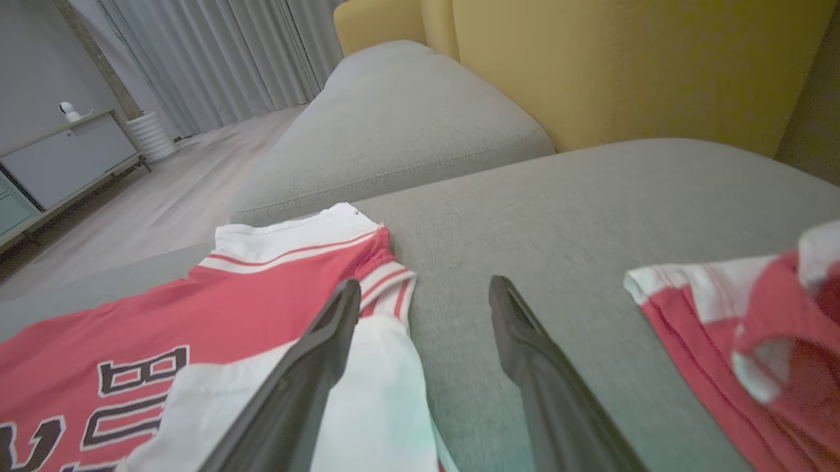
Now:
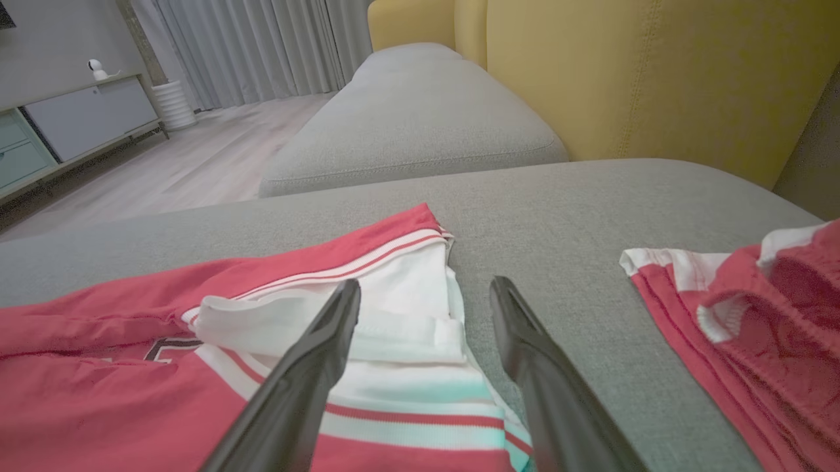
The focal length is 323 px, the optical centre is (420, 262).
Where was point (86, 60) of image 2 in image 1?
[58, 103]
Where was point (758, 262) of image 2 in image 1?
[802, 280]
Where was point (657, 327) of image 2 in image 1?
[681, 375]
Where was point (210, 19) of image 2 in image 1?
[177, 45]
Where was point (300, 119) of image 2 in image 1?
[279, 135]
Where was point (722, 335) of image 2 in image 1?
[768, 390]
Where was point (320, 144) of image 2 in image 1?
[288, 165]
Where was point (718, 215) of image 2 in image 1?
[732, 204]
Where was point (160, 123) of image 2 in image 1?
[140, 157]
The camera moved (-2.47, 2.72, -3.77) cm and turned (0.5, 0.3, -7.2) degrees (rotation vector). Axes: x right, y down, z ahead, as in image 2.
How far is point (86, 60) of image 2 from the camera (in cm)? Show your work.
Same point in image 1: (58, 103)
Lens distortion: too large to triangulate
Depth by eye ≈ 212.9 cm
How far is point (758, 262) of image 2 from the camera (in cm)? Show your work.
Same point in image 1: (802, 280)
Lens distortion: too large to triangulate
Depth by eye ≈ 15.7 cm
